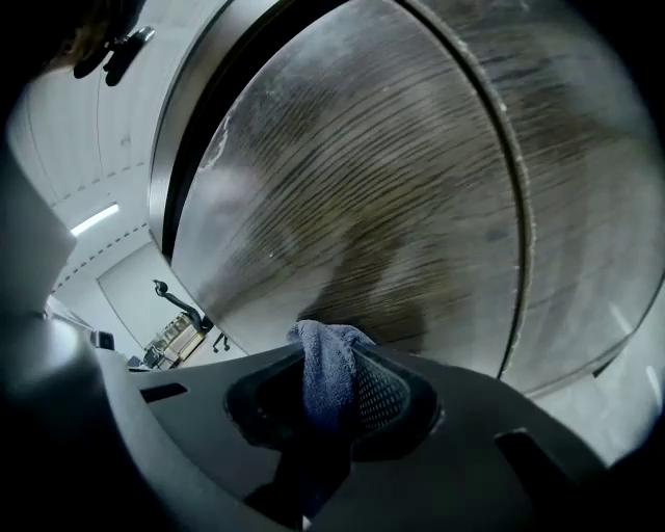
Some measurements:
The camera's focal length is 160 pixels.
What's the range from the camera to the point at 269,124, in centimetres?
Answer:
6.4 centimetres
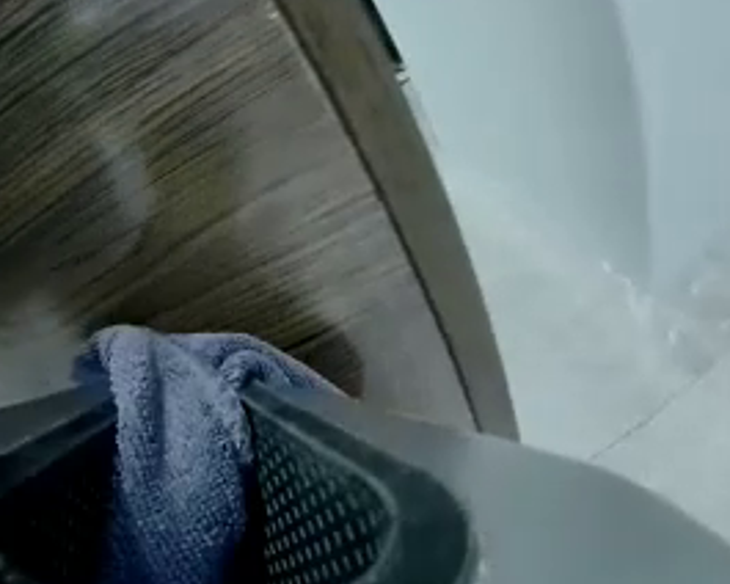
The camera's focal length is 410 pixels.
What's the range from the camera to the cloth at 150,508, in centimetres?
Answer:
8.8 centimetres
